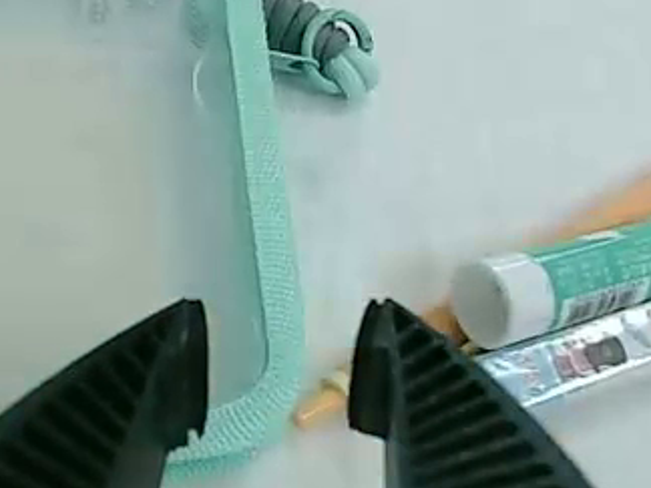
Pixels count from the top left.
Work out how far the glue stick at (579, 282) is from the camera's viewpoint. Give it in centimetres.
That's 20.8 centimetres.

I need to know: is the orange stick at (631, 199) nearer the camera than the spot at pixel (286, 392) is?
No

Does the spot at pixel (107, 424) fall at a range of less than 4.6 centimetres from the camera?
No

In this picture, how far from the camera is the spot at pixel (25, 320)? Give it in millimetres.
It's 199 millimetres away.

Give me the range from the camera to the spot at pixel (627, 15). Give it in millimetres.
The camera is 298 millimetres from the spot at pixel (627, 15).

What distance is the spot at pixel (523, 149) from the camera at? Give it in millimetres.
Somewhere near 258 millimetres.

